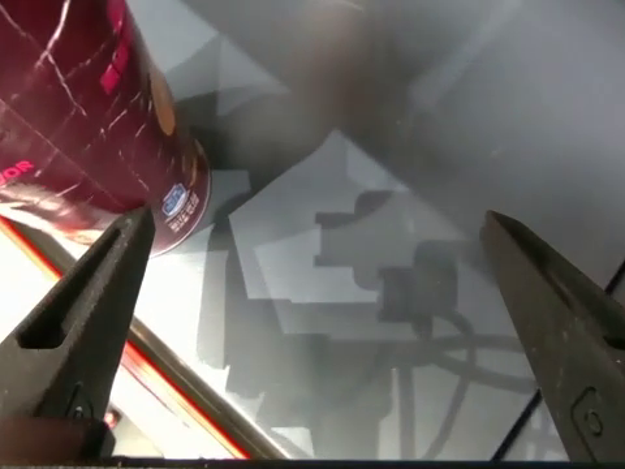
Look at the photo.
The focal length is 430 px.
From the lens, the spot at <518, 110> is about 8.9 inches away.
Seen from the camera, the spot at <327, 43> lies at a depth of 8.9 inches.
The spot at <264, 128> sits 8.3 inches from the camera.
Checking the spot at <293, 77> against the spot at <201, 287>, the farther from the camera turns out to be the spot at <293, 77>.
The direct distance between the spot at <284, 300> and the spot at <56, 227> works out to 4.0 inches.
